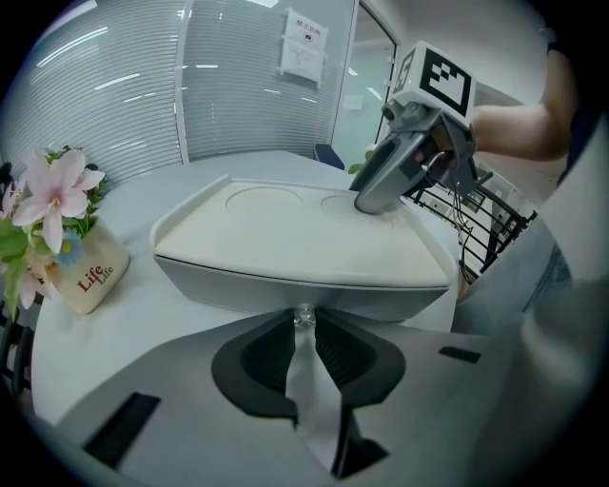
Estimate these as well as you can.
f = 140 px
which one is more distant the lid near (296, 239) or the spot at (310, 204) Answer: The spot at (310, 204), by depth.
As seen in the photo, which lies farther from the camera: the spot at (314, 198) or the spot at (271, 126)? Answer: It would be the spot at (271, 126).
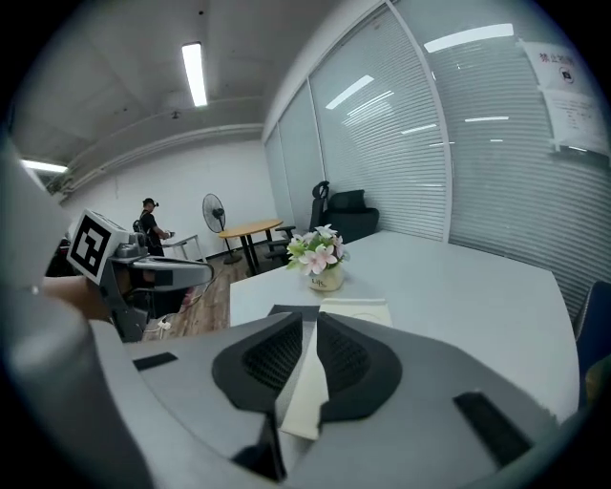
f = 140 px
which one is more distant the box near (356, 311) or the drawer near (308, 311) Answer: The drawer, by depth.
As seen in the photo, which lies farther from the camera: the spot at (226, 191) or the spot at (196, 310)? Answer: It would be the spot at (226, 191).
